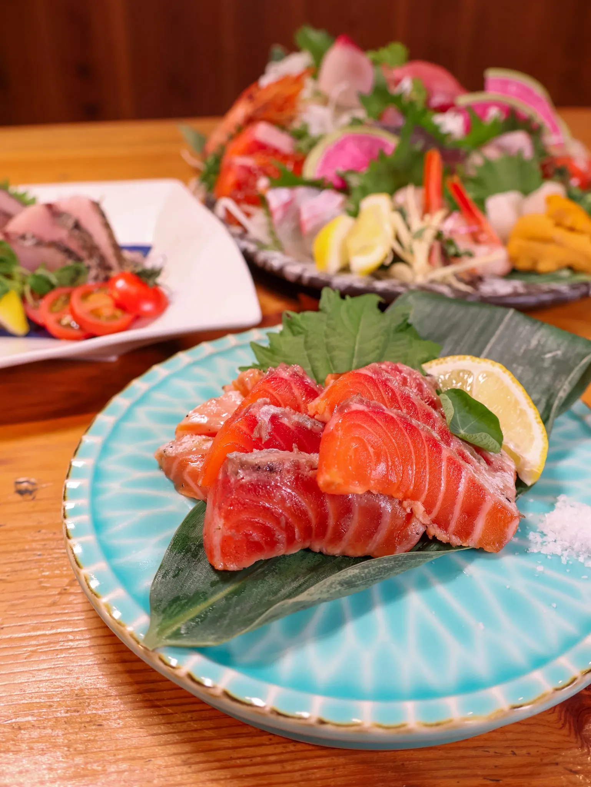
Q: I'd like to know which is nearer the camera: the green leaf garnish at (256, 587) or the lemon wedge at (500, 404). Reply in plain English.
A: Of the green leaf garnish at (256, 587) and the lemon wedge at (500, 404), nearest the camera position is the green leaf garnish.
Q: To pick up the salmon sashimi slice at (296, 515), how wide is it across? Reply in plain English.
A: For the salmon sashimi slice at (296, 515), the width is 32 mm.
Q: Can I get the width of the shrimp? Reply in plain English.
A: In reality, the shrimp is 34 mm wide.
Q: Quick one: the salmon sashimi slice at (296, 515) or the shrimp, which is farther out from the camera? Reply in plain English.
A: From the camera's viewpoint, the farther of the shrimp and the salmon sashimi slice at (296, 515) is the shrimp.
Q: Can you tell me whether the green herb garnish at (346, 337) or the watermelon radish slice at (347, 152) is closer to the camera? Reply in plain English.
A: For the green herb garnish at (346, 337) versus the watermelon radish slice at (347, 152), closer to the camera is the green herb garnish.
